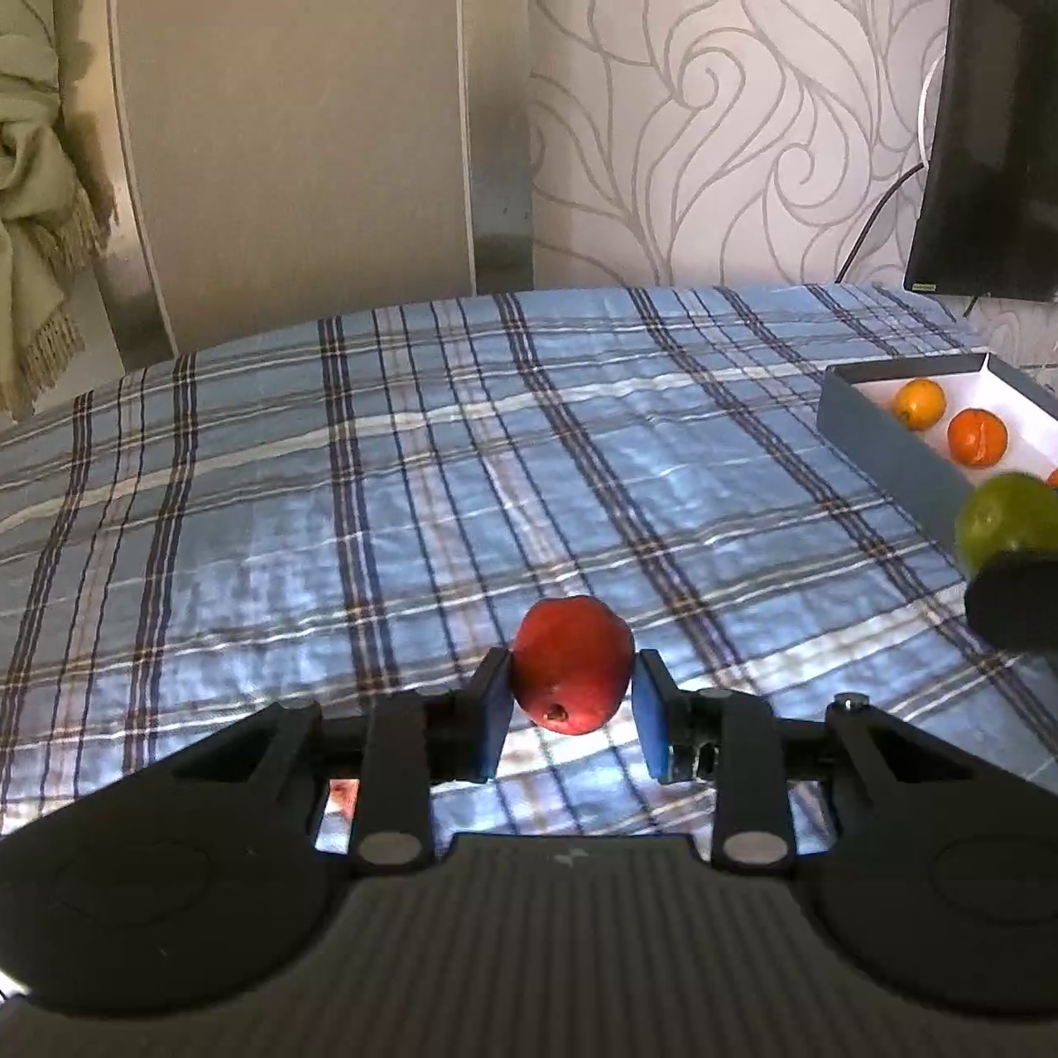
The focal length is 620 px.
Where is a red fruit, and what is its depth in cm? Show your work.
Pixel: (573, 651)
Opposite edges: (552, 730), (589, 596)
Size in the image = sqrt((589 - 552)^2 + (730 - 596)^2) = 139 px
Real size ≈ 3.2 cm
Distance from the camera = focal length * real size / size in the image = 620 * 3.2 / 139 = 14.3 cm
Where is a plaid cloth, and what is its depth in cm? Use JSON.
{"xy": [334, 510], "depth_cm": 29.2}
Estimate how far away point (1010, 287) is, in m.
0.67
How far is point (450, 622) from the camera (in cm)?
24.1
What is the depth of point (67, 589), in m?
0.24
